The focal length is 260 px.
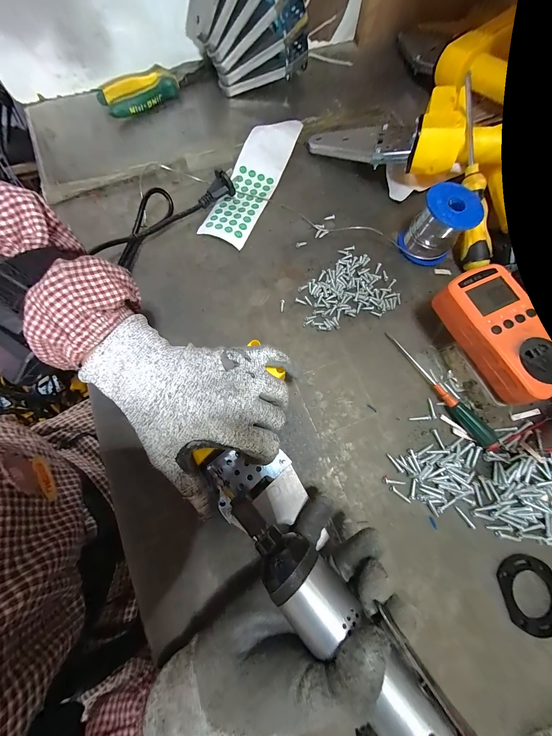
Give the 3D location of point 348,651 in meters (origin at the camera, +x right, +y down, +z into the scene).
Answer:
(0.040, 0.155, 0.144)

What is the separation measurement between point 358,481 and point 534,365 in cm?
18.3

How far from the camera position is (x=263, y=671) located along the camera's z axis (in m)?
0.154

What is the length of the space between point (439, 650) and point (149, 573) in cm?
25.3

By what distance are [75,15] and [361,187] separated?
1.352ft

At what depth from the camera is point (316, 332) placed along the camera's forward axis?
0.299 metres

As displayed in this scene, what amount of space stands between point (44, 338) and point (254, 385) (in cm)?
14.7

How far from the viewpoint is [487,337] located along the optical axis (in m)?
0.235

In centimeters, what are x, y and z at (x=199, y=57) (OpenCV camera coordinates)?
(-11.7, -47.2, 40.1)

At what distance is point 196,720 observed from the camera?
0.156 metres

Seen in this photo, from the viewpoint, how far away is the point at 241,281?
31.0 cm

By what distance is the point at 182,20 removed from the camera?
354 mm

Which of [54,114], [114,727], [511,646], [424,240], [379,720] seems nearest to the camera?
[379,720]

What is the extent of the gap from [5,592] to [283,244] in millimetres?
385

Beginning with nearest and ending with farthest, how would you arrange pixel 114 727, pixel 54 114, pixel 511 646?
pixel 114 727
pixel 511 646
pixel 54 114

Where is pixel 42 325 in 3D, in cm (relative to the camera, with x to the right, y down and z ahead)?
(-15.6, -2.8, 17.6)

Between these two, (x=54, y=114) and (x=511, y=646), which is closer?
(x=511, y=646)

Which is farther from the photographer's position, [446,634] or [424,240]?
[424,240]

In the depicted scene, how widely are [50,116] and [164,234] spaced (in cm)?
27.0

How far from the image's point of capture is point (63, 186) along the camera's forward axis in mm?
330

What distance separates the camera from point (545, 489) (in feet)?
0.842

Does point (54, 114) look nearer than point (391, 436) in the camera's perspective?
No

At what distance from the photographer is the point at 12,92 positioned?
366 mm
